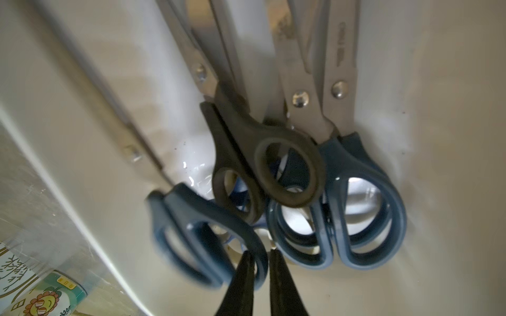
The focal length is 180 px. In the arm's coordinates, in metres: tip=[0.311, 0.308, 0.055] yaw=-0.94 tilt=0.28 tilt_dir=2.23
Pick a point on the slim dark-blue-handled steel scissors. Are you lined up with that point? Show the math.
Slim dark-blue-handled steel scissors: at (348, 162)
Going straight down, the gripper lands at: (257, 259)
Gap right in the picture ≈ 0.037 m
Gap up in the picture ≈ 0.050 m
Picture right, in the arm's axes = (cos(yaw), sin(yaw)) = (cos(-0.94), sin(-0.94)) = (0.590, -0.808)
Picture up, in the arm's axes = (-sin(yaw), cos(yaw)) = (0.808, 0.590)
Move = gap right × picture right + gap up × picture up = 0.037 × (0.590, -0.808) + 0.050 × (0.808, 0.590) = (0.062, 0.000) m
New position = tip + move = (0.311, 0.308) + (0.062, 0.000) = (0.373, 0.308) m
Distance to move = √(0.062² + 0.000²) = 0.062 m
Lined up (within 0.02 m)? 0.062 ≥ 0.02, so no
